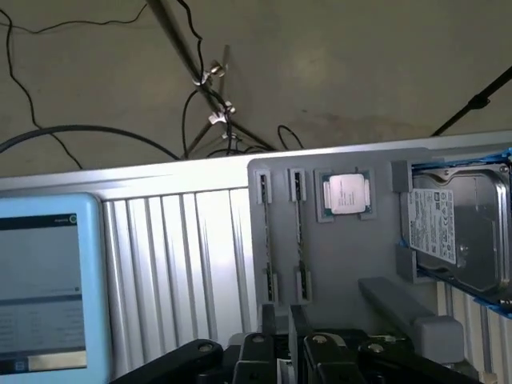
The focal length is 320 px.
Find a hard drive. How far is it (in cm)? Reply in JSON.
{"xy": [458, 232], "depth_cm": 25.2}
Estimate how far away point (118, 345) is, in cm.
35.8
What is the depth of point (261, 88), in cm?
119.4
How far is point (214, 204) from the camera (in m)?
0.36
